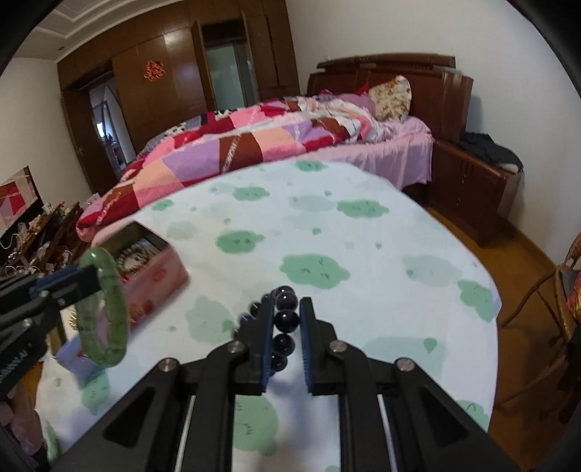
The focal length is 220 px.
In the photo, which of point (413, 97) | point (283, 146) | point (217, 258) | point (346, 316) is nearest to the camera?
point (346, 316)

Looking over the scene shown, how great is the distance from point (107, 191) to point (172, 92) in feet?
6.29

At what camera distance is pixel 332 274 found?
8.38 inches

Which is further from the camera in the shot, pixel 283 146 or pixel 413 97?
pixel 413 97

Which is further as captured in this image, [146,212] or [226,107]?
[226,107]

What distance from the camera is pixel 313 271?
220 mm

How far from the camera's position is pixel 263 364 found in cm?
7.4

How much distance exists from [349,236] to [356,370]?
0.20 m

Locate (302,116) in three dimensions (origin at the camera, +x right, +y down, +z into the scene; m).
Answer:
(0.106, -0.721, 1.070)

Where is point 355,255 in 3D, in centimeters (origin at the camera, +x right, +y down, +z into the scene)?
(7.5, 0.8, 22.4)

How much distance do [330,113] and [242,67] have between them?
9.326 feet

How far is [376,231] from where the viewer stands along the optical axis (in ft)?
0.80

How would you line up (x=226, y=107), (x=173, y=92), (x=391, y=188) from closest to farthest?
(x=391, y=188) → (x=173, y=92) → (x=226, y=107)

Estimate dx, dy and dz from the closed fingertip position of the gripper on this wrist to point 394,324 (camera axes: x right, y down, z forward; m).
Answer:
(0.088, 0.025, 0.027)

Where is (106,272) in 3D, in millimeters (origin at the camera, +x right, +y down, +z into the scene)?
(-100, 14, 95)

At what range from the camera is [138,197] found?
2.419 ft

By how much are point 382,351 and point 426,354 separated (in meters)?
0.04

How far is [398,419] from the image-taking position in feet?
0.16

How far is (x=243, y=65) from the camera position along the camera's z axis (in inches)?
103.25

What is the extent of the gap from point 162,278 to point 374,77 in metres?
1.98

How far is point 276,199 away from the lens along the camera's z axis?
332 mm

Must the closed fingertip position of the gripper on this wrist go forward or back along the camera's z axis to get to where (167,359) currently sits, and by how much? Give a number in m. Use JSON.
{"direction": "back", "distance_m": 0.063}

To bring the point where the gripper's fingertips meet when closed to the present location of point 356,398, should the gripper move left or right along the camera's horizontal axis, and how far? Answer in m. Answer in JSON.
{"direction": "right", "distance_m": 0.021}

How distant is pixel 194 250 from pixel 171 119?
3153 millimetres

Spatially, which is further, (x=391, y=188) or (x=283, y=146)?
(x=283, y=146)

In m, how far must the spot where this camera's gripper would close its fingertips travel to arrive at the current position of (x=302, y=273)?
0.09

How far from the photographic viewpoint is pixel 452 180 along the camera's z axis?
0.96 meters
